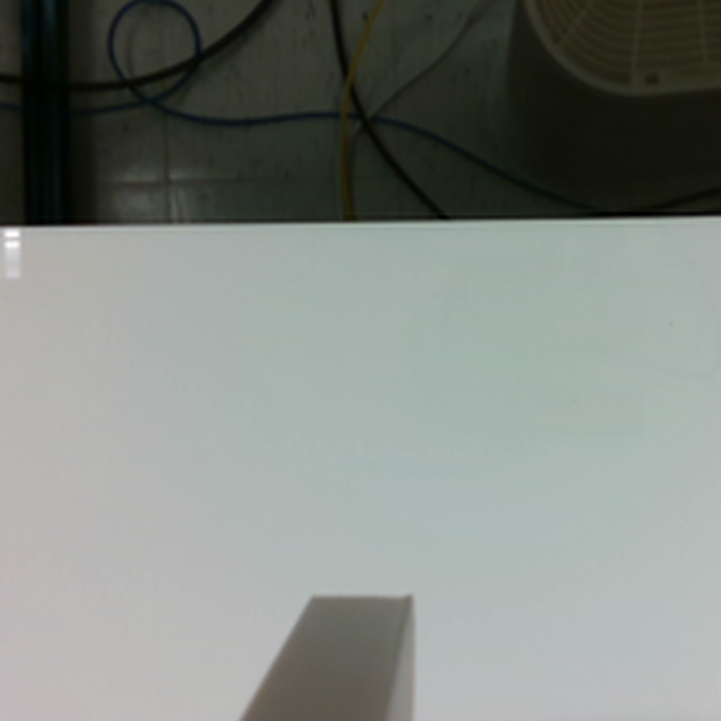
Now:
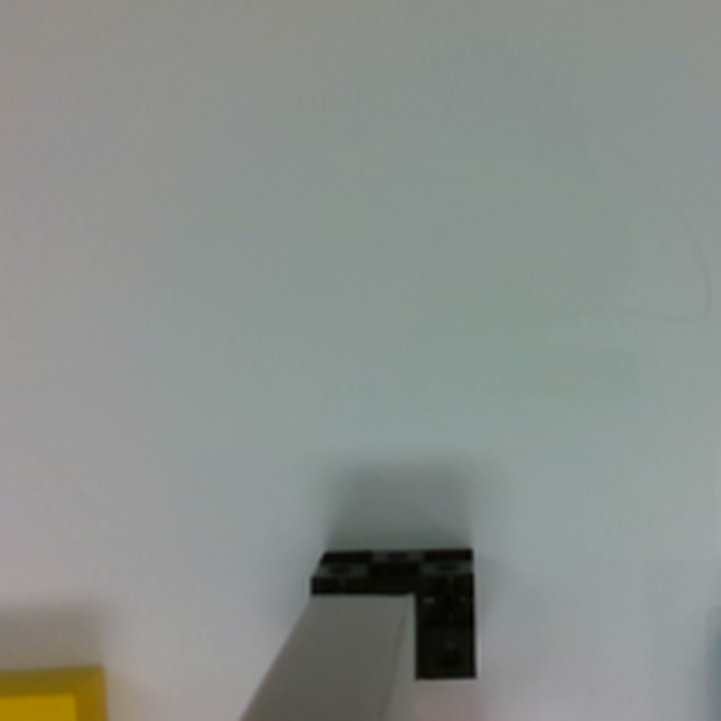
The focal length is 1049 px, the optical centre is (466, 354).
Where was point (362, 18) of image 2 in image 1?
[574, 300]
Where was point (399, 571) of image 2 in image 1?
out of view
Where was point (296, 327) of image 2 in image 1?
[517, 599]
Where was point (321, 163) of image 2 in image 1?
[537, 438]
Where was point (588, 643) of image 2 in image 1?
out of view
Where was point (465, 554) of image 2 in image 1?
out of view
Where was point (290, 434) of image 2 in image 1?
[512, 705]
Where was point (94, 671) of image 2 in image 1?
out of view
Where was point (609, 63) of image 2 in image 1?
out of view
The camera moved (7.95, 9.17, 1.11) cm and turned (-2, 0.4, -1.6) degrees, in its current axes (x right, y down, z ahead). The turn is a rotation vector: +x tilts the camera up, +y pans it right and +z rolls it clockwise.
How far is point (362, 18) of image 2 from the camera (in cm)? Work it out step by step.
In image 1: (574, 300)
Lens distortion: small
Corrected for the turn = (574, 300) rotated by (2, -0.4, 1.6) degrees = (569, 266)
Shift in y = 266 - 18 = 248 px
Pixels from centre = 266 - 354 = -88 px
Depth = (focal length * move down - pixels from centre * move ahead) / shift = (1049 * 9.17 - (-88) * 1.11) / 248 = (9619.33 - (-97.68)) / 248 = 9717.01 / 248 = 39.2 cm
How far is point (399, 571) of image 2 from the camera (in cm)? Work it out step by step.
In image 1: out of view, so can't triangulate
Estimated depth: about 37.7 cm
